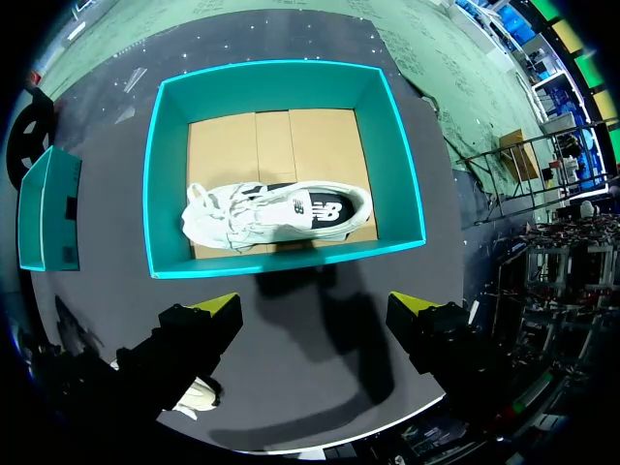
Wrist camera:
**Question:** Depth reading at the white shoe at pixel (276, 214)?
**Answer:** About 26.2 cm.

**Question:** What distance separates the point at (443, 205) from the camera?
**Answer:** About 43.9 cm.

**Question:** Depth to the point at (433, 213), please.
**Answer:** About 42.9 cm.

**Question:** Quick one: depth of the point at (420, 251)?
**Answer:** About 41.4 cm.

